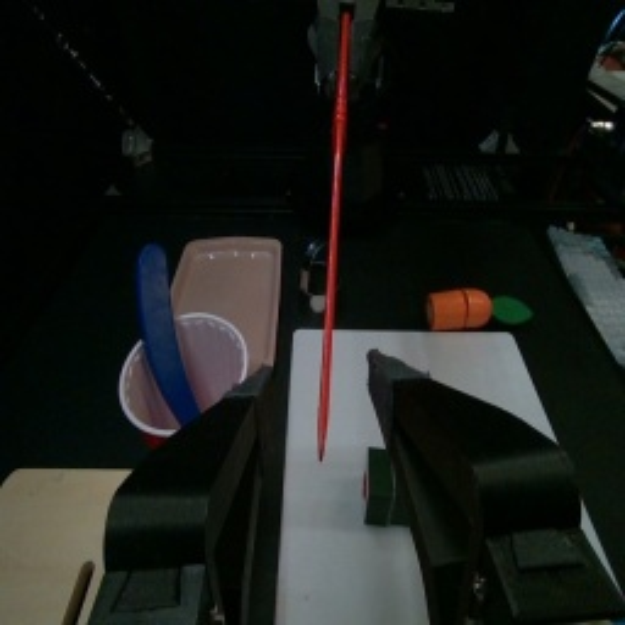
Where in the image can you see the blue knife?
(159,321)

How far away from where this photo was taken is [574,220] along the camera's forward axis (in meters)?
0.611

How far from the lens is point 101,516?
233 mm

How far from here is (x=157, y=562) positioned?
6.2 centimetres
